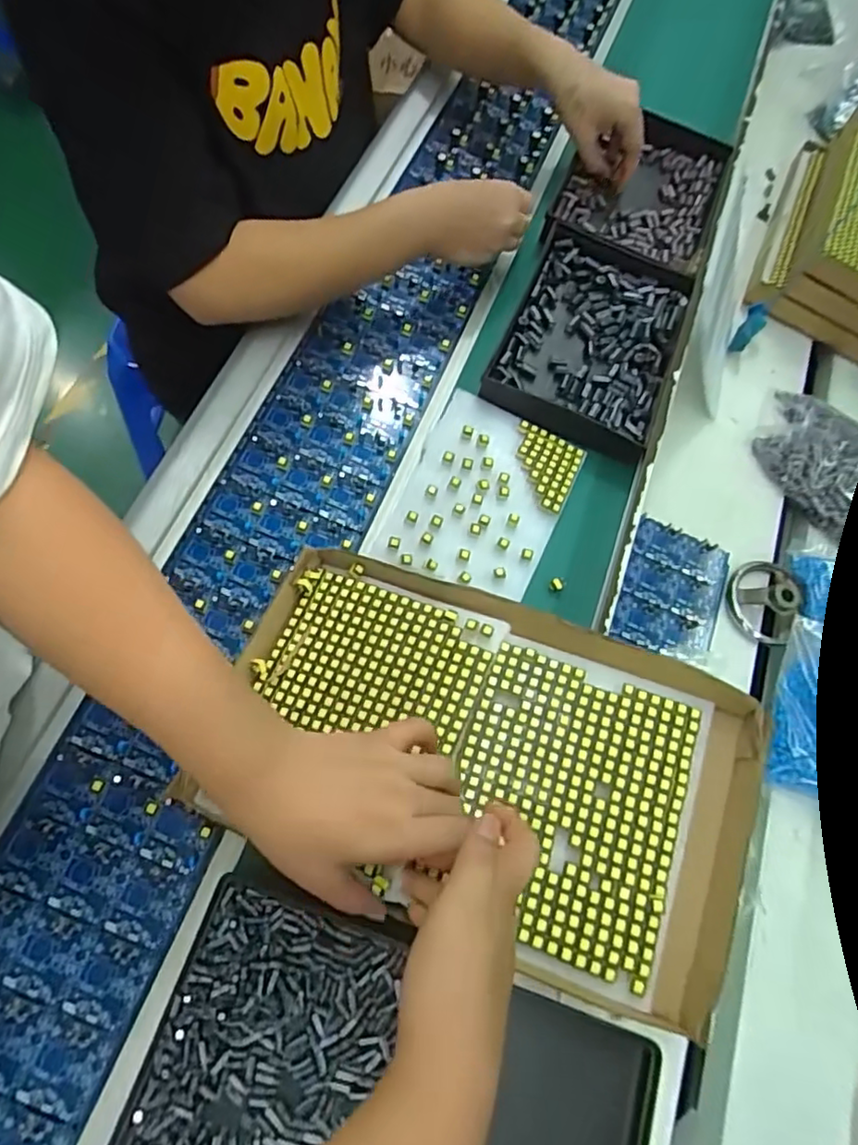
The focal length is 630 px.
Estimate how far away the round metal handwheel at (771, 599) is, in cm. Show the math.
Edge pixels: (764, 561), (764, 646)
True size ≈ 9.2 cm
Size in the image = 646 − 561 = 85 px
Distance = focal length × true size ÷ size in the image = 630 × 9.2 ÷ 85 = 68.2 cm
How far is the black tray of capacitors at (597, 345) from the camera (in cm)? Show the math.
Edge pixels: (639, 259), (554, 434)
True size ≈ 19.3 cm
Size in the image = √((639 − 554)² + (434 − 259)²) = 195 px
Distance = focal length × true size ÷ size in the image = 630 × 19.3 ÷ 195 = 62.4 cm
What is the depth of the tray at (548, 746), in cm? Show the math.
Edge pixels: (240, 669), (749, 850)
True size ≈ 37.9 cm
Size in the image = √((749 − 240)² + (850 − 669)²) = 540 px
Distance = focal length × true size ÷ size in the image = 630 × 37.9 ÷ 540 = 44.2 cm
